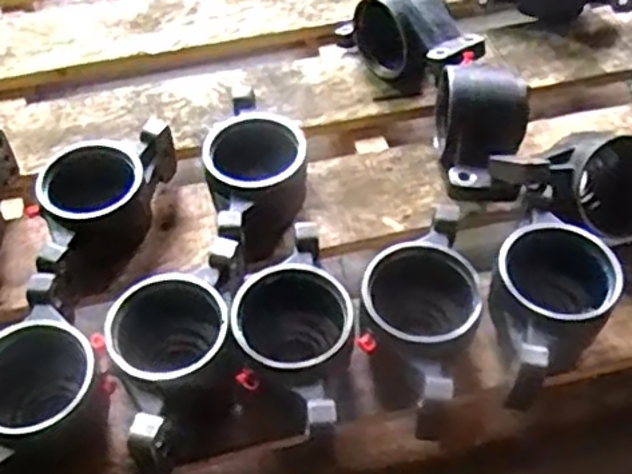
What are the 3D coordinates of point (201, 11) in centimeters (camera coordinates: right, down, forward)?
(-18.4, -36.2, 122.2)

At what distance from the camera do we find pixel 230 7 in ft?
4.02

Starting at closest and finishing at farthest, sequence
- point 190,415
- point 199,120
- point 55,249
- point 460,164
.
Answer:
point 190,415 → point 55,249 → point 460,164 → point 199,120

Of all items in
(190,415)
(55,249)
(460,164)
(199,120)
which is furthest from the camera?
(199,120)

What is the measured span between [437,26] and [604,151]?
0.30 m

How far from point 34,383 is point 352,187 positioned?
0.44 metres

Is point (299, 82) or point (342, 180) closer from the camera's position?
point (342, 180)

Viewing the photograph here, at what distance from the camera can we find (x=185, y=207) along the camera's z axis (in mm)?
939

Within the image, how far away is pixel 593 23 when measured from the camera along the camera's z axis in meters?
1.17

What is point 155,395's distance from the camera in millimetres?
688

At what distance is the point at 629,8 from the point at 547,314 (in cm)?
63.7

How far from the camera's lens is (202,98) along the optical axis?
1.08 meters

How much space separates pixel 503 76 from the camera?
2.961 ft

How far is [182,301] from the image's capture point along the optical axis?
769 mm

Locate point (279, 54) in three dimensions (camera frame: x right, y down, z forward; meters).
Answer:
(-0.055, -0.279, 1.166)

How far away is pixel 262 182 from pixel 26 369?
310mm

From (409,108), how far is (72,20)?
568 mm

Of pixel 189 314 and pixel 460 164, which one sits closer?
pixel 189 314

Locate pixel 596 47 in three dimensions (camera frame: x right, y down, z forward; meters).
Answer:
(0.425, -0.288, 1.173)

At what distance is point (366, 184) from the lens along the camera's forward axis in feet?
3.16

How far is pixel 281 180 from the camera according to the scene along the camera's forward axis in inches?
33.57

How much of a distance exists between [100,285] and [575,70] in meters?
0.72
